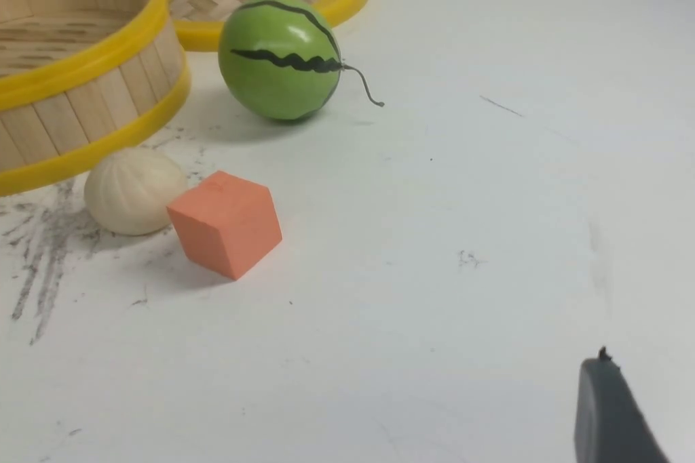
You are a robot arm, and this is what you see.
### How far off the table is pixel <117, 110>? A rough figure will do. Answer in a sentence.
It's 1 in up.

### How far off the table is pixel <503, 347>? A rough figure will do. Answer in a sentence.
It's 0 in up.

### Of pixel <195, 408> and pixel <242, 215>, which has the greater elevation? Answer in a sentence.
It's pixel <242, 215>.

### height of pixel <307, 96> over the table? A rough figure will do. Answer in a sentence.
Its height is 1 in.

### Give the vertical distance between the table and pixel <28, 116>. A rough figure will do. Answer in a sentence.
It's 2 in up.

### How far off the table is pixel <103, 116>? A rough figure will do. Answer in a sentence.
Its height is 1 in.

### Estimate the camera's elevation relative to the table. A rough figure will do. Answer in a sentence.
It's 9 in up.

